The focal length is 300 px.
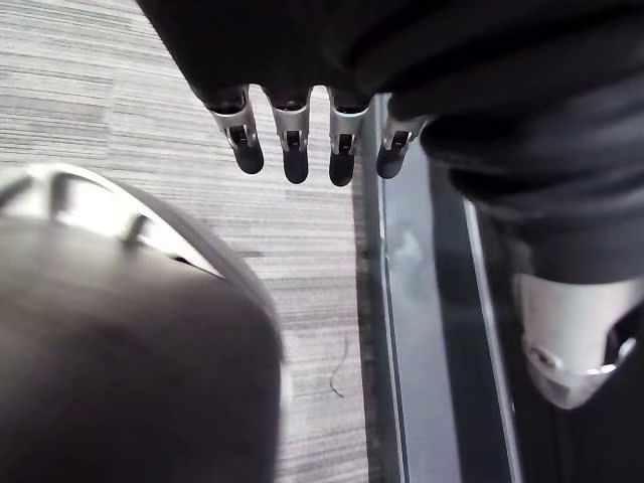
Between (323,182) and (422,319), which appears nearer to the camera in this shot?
(422,319)

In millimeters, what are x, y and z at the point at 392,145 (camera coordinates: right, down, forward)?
(27, -46, 134)

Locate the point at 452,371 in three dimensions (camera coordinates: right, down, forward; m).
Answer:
(0.197, 0.197, 0.497)

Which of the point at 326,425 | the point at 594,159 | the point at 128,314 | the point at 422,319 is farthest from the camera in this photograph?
the point at 326,425

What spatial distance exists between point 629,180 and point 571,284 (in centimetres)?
2.6

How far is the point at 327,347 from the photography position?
58.6cm

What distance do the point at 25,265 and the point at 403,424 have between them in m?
0.475

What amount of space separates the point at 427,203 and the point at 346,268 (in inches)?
7.90

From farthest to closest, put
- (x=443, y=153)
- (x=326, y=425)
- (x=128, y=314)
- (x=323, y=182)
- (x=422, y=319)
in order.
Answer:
(x=323, y=182)
(x=326, y=425)
(x=422, y=319)
(x=128, y=314)
(x=443, y=153)

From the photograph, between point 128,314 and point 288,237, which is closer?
point 128,314

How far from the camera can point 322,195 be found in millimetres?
637

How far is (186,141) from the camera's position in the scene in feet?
1.853

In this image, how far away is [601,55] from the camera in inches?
1.71

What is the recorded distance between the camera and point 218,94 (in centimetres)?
9.3

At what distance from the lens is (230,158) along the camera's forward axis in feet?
1.928

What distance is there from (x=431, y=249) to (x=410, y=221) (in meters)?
0.061

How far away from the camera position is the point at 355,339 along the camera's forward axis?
0.605m

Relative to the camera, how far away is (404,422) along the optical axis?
0.459 meters

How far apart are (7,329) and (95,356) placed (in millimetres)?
43

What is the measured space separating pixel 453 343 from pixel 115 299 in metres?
0.488

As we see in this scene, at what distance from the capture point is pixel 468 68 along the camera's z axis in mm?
55

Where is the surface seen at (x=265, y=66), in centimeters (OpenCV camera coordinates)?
(-1.6, -4.5, 7.6)

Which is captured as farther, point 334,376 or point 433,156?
point 334,376
